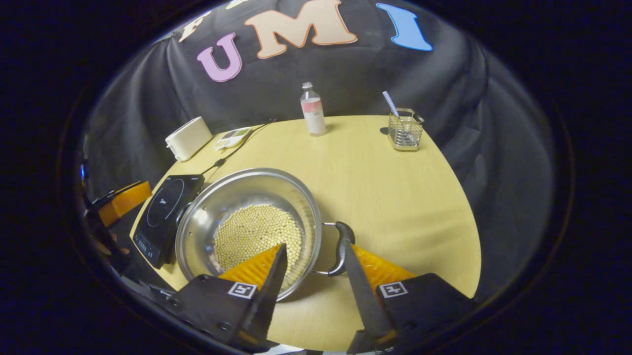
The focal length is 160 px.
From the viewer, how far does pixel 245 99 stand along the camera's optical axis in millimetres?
590

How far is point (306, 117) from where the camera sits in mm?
454

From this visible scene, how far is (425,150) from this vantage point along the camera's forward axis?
368 millimetres

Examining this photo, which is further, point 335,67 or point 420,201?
point 335,67

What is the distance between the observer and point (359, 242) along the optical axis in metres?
0.240

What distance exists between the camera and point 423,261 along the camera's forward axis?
0.186 m

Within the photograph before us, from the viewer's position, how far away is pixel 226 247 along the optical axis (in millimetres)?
255

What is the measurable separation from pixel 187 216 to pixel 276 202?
0.200 m

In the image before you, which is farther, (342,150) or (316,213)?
(342,150)

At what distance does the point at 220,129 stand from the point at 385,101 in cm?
85.4

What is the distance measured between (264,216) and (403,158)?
0.365 meters

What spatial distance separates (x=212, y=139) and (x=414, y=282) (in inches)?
36.34

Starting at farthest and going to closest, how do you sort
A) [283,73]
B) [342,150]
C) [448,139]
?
[448,139]
[283,73]
[342,150]

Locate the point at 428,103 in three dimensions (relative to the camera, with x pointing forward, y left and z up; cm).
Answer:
(44.0, -44.6, 35.3)

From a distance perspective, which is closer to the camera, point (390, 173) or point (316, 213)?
point (316, 213)

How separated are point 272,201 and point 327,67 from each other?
1.774 feet

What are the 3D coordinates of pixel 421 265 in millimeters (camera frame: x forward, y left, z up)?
(183, -172, -154)

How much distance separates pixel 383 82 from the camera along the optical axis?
432 mm

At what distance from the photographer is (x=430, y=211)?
0.811 ft

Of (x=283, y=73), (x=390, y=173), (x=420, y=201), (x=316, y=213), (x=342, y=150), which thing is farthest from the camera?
(x=283, y=73)

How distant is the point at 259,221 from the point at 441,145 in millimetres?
821

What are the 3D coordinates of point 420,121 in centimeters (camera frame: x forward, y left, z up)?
(31.1, -26.5, 17.4)

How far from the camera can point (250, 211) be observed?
314 mm
